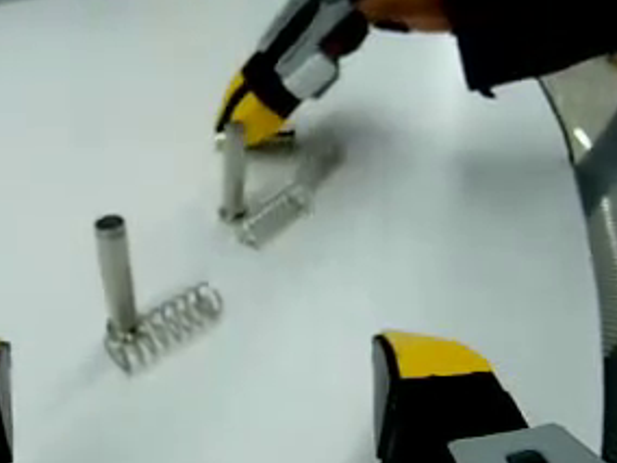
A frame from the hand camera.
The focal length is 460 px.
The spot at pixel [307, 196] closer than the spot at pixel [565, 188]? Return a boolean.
true
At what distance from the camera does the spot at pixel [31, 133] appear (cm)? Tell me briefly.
Maybe 31.4 cm.
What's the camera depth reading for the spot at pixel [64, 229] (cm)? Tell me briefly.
Around 23.2 cm.
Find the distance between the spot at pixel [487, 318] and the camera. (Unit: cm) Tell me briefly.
Close to 22.0 cm.
